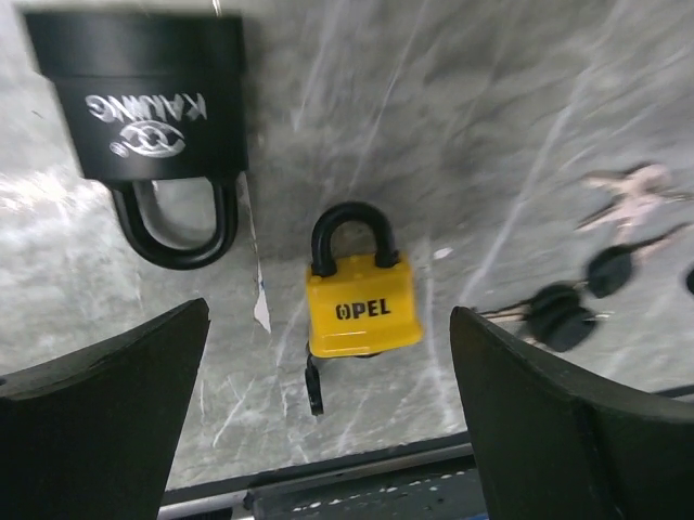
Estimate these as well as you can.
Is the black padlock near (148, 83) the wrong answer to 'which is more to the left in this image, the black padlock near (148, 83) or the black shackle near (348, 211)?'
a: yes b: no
b: no
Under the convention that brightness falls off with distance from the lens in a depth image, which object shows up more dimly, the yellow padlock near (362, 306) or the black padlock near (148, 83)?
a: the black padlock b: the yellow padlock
b: the yellow padlock
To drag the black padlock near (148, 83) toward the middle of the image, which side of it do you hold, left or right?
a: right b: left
a: right
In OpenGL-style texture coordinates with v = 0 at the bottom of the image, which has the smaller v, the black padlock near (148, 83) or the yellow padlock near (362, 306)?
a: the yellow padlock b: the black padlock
a: the yellow padlock
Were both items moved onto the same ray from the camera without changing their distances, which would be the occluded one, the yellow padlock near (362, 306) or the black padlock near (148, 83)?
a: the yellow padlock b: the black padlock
a: the yellow padlock
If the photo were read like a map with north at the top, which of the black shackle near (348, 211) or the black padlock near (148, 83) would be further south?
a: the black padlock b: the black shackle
b: the black shackle
